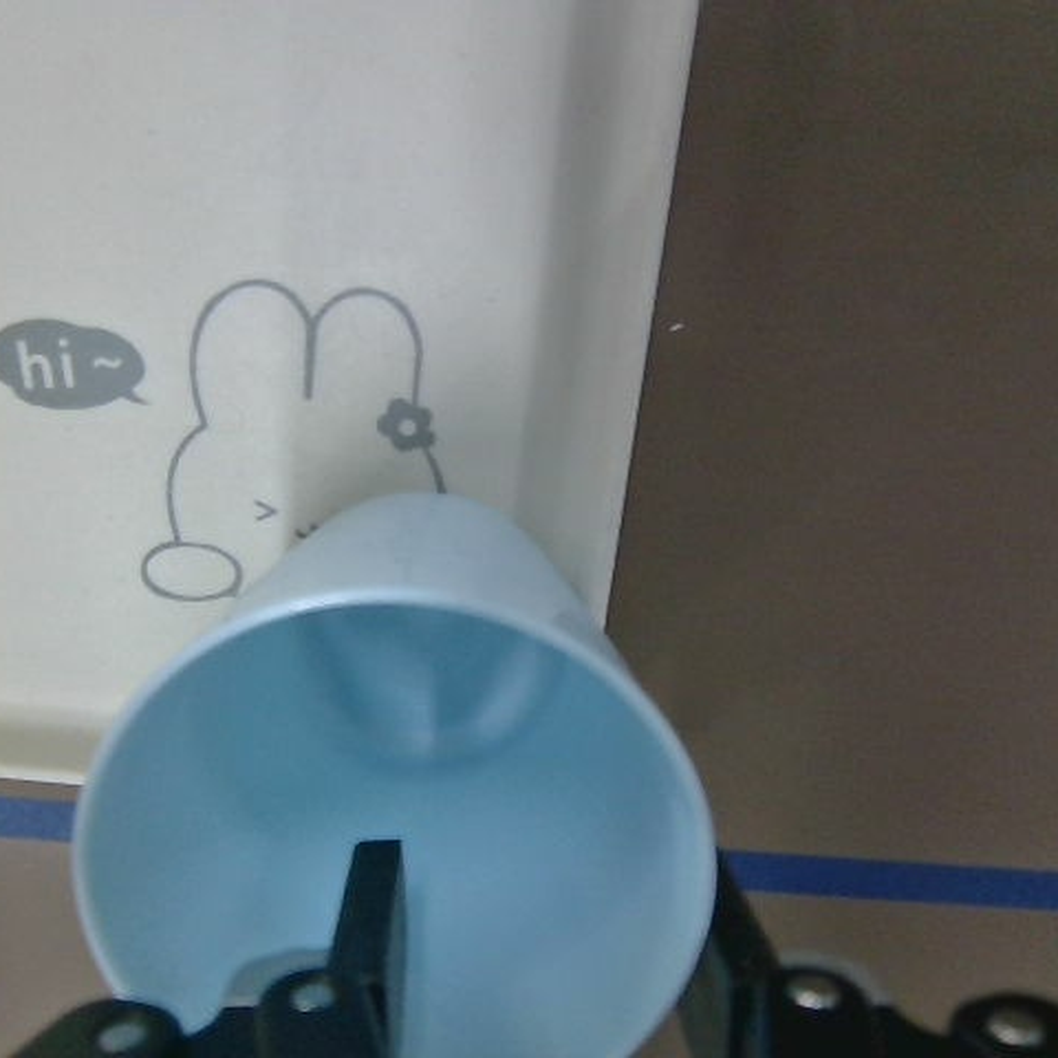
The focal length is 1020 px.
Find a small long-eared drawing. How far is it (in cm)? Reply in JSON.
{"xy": [316, 424], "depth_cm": 19.0}
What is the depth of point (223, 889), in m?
0.145
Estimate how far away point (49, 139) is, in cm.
17.5
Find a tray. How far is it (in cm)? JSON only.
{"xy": [139, 285], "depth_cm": 18.2}
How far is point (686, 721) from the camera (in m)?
0.210
